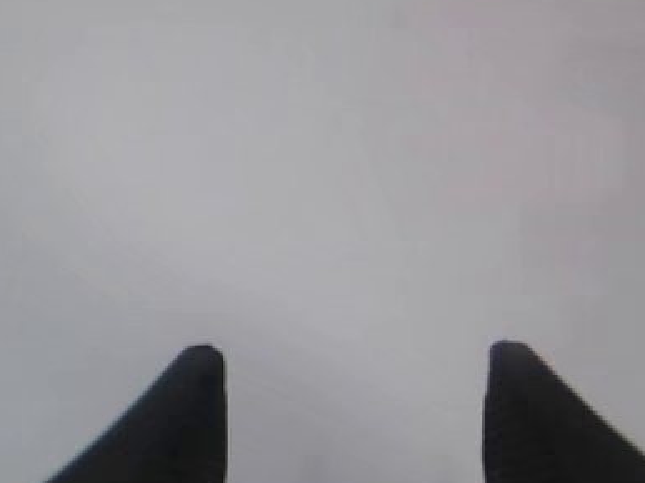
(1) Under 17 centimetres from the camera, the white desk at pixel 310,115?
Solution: no
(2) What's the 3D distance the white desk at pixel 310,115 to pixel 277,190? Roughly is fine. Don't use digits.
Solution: three centimetres
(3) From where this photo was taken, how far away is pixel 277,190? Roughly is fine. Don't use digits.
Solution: thirty-one centimetres
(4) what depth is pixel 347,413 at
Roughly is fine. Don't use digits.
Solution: thirty centimetres
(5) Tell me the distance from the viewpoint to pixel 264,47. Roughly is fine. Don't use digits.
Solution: thirty-one centimetres
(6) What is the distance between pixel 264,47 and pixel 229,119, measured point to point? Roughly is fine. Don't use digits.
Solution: three centimetres
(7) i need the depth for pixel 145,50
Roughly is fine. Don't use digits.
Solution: thirty-one centimetres
